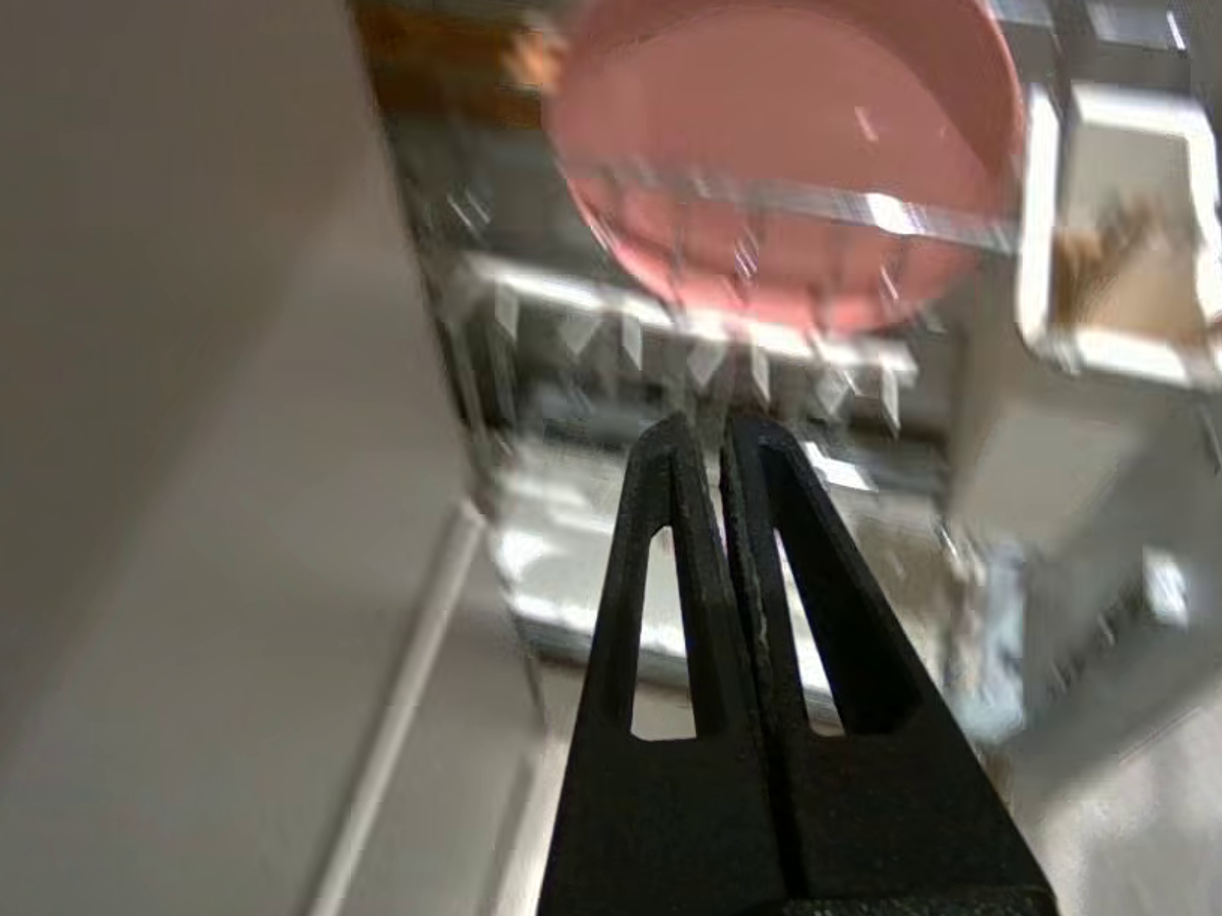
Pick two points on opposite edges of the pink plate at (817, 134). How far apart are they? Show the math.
Actual span ≈ 20.2 cm
Edges: (549, 134), (1021, 134)
Apparent span = 1021 - 549 = 472 px
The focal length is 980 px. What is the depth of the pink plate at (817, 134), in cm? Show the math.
Distance = focal length × actual span / apparent span = 980 × 20.2 / 472 = 41.9 cm
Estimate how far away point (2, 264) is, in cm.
19.0
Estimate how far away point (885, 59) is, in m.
0.409
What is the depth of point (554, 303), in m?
0.508
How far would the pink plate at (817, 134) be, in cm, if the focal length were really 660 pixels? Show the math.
Distance = focal length × actual span / apparent span = 660 × 20.2 / 472 = 28.2 cm
